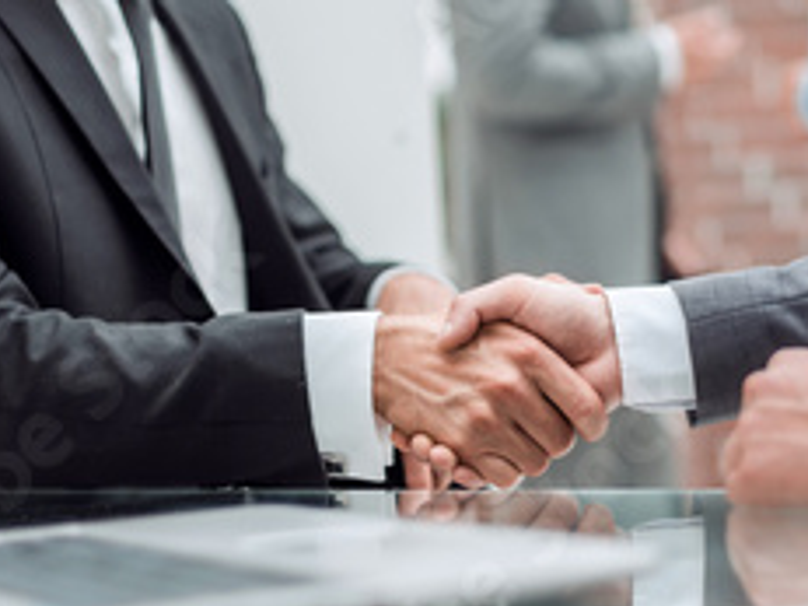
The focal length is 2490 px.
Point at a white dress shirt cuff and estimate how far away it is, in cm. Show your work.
Pixel: (344, 394)
Edges: (334, 317), (358, 478)
Size in the image = sqrt((358 - 334)**2 + (478 - 317)**2) = 163 px
Physical size ~ 10.0 cm
Distance = focal length * physical size / size in the image = 2490 * 10.0 / 163 = 152.8 cm
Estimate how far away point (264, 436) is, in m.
1.512
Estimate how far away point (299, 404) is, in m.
1.506
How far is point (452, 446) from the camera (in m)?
1.607
